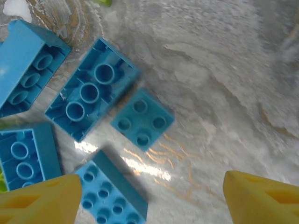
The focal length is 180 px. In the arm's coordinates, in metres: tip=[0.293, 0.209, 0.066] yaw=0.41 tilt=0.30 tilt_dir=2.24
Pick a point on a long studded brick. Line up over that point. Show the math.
Long studded brick: pixel (109, 193)
Spot straight below the gripper: (157, 146)
Offset right in the image ≈ -0.033 m
Offset up in the image ≈ -0.028 m
Image right, in the arm's axes = (cos(yaw), sin(yaw)) = (cos(0.41), sin(0.41)) = (0.917, 0.399)
Image up, in the arm's axes = (-sin(yaw), cos(yaw)) = (-0.399, 0.917)
Move = offset right × image right + offset up × image up = -0.033 × (0.917, 0.399) + (-0.028) × (-0.399, 0.917) = (-0.019, -0.039) m
New position = tip + move = (0.293, 0.209) + (-0.019, -0.039) = (0.274, 0.170) m
Distance to move = √((-0.019)² + (-0.039)²) = 0.043 m
Lined up already (within 0.02 m)? 0.043 ≥ 0.02, so no
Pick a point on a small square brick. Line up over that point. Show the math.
Small square brick: pixel (142, 119)
Spot straight below the gripper: (157, 146)
Offset right in the image ≈ -0.008 m
Offset up in the image ≈ 0.026 m
Image right, in the arm's axes = (cos(yaw), sin(yaw)) = (cos(0.41), sin(0.41)) = (0.917, 0.399)
Image up, in the arm's axes = (-sin(yaw), cos(yaw)) = (-0.399, 0.917)
Move = offset right × image right + offset up × image up = -0.008 × (0.917, 0.399) + 0.026 × (-0.399, 0.917) = (-0.018, 0.021) m
New position = tip + move = (0.293, 0.209) + (-0.018, 0.021) = (0.275, 0.230) m
Distance to move = √((-0.018)² + 0.021²) = 0.028 m
Lined up already (within 0.02 m)? 0.028 ≥ 0.02, so no
